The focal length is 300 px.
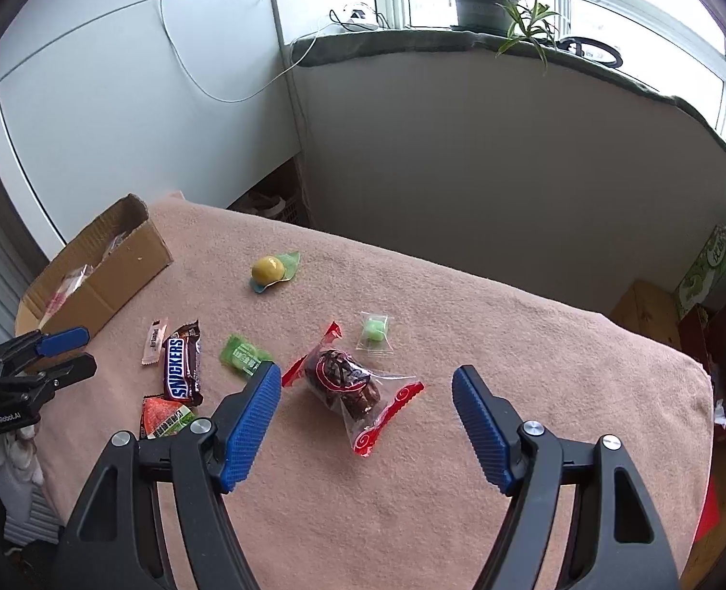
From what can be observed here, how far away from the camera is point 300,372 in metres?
0.178

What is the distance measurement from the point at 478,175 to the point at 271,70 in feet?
1.805

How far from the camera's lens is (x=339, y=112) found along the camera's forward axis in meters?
0.609

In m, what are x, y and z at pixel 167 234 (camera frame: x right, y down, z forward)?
(-0.267, -0.082, 0.336)

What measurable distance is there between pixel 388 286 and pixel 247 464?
184 mm

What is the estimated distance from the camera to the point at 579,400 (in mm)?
157

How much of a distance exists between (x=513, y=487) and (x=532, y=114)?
1.951 ft

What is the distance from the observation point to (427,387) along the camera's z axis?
0.602 ft

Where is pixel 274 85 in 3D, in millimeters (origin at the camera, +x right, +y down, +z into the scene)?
(-218, -510, 568)

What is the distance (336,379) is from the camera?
0.524ft

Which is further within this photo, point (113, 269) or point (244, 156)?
point (244, 156)

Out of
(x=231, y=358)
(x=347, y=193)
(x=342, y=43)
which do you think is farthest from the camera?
(x=347, y=193)

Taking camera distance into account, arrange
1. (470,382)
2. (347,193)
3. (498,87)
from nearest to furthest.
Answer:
(470,382) < (498,87) < (347,193)

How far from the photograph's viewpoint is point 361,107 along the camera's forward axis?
57.5 cm

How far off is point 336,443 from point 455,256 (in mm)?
688

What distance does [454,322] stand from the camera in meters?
0.212

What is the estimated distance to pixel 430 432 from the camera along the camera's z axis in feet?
0.540

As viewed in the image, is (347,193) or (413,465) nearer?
(413,465)

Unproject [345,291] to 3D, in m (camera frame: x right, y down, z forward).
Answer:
(-0.014, -0.003, 0.240)

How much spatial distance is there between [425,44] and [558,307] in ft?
1.726

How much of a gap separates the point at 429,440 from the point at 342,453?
5.3 cm

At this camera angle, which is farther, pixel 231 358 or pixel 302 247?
pixel 302 247

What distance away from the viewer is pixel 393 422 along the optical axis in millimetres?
171
